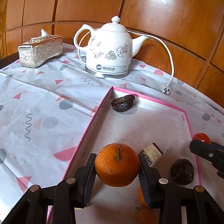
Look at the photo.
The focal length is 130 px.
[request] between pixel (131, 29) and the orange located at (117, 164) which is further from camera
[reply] Pixel (131, 29).
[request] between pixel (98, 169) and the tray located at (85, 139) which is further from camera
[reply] The tray located at (85, 139).
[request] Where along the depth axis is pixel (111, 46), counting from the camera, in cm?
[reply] 31.6 cm.
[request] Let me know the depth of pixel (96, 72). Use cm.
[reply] 37.3 cm.
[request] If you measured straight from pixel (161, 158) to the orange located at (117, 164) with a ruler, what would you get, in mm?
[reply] 130 mm.
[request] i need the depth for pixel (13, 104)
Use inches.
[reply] 9.0 in.
